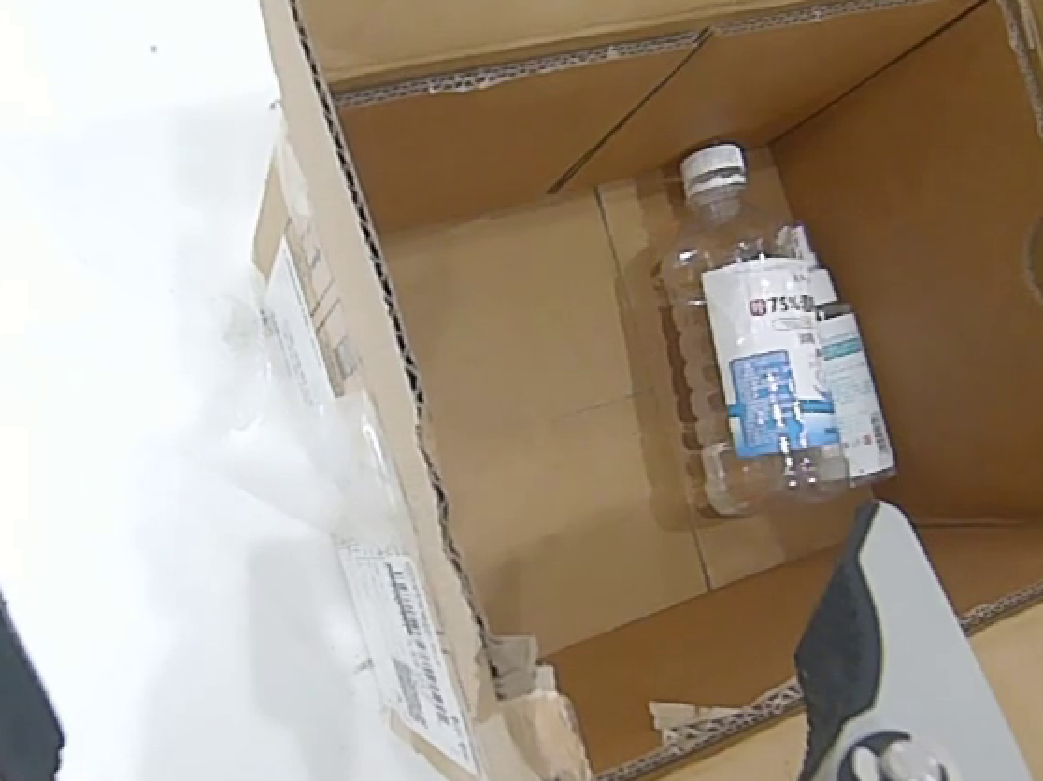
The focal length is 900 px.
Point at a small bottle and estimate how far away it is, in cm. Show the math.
Pixel: (737, 284)
Opposite edges: (715, 147), (773, 501)
Size in the image = √((773 - 715)² + (501 - 147)²) = 359 px
Real size ≈ 17.7 cm
Distance = focal length · real size / size in the image = 900 · 17.7 / 359 = 44.4 cm
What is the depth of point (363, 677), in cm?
42.3
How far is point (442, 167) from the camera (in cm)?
36.3
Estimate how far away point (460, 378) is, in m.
0.442
